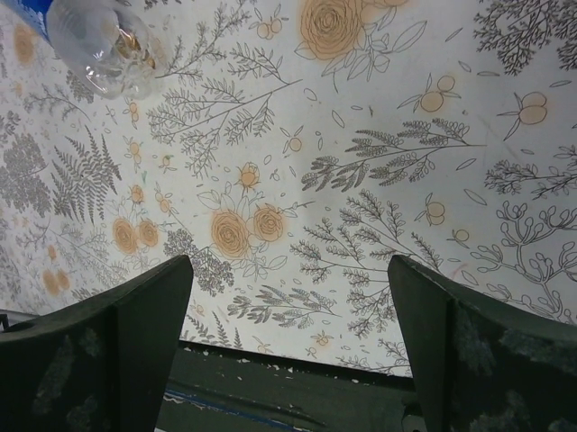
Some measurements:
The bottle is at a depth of 0.240 m.
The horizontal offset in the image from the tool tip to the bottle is 0.126 m left.
